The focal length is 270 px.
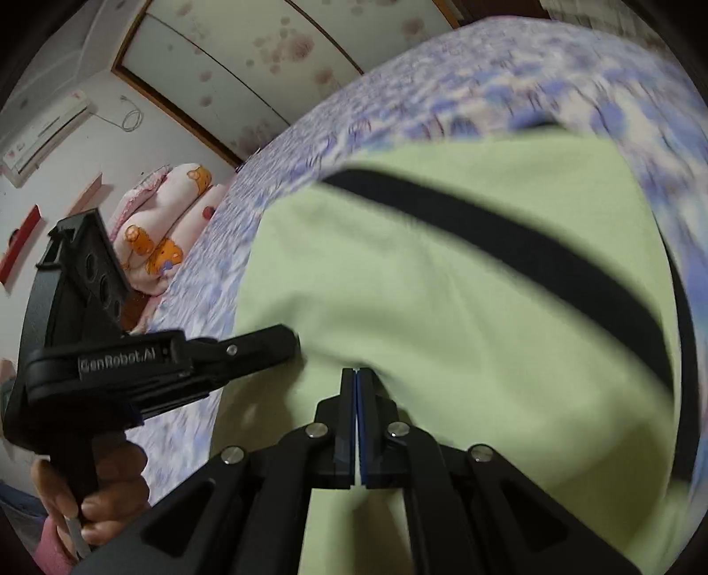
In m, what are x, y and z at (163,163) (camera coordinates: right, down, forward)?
(-1.470, -1.084, 1.488)

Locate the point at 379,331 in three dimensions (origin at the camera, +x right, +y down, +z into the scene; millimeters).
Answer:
(12, 13, 134)

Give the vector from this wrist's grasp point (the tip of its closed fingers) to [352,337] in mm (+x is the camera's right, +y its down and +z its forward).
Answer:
(-3, -19, 12)

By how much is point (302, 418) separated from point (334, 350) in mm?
42

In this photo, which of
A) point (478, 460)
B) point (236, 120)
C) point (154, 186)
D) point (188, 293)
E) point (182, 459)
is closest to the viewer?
point (478, 460)

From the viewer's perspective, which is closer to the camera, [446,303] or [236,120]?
[446,303]

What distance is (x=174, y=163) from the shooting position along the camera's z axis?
156.7 cm

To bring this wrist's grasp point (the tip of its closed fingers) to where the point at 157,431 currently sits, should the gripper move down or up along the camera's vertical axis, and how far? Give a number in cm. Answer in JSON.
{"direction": "down", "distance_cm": 18.0}

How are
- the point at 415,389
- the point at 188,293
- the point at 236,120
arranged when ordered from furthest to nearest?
the point at 236,120, the point at 188,293, the point at 415,389

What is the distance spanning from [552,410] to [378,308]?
96 millimetres

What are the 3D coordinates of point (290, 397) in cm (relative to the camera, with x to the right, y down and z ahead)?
(-3.8, 5.4, 14.9)

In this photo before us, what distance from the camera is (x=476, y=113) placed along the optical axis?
21.2 centimetres

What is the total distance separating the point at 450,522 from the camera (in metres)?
0.042

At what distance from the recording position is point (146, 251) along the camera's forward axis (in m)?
0.912

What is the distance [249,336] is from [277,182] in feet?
1.631

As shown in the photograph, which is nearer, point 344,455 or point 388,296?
point 344,455

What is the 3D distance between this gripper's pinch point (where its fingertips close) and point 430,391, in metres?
0.037

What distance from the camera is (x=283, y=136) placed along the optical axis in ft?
3.587

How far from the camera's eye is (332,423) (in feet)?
0.283

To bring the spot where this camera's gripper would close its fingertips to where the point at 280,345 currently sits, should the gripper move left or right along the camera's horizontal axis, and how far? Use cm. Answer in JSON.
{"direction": "left", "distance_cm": 4.5}

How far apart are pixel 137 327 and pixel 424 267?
1.411 m

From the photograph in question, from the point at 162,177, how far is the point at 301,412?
57.89 inches

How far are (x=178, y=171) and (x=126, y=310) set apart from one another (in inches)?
32.00

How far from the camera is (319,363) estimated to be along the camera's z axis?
147 millimetres

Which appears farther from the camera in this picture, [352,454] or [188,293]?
[188,293]

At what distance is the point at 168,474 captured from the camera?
0.846 feet

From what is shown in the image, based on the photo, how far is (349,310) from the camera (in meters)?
0.149
